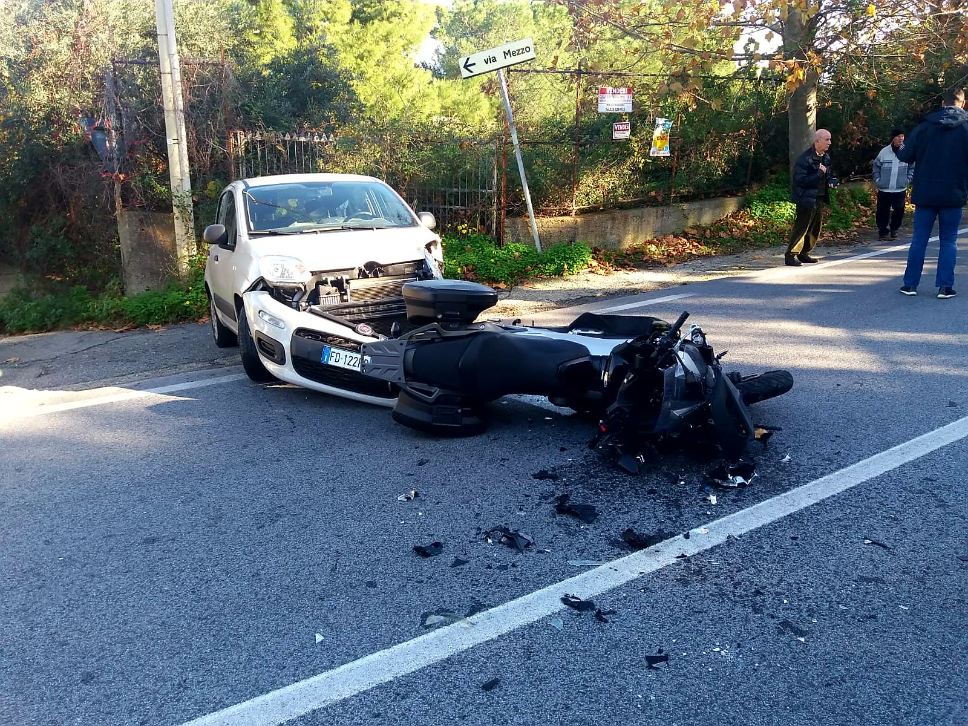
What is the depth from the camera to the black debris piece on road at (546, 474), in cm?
472.7
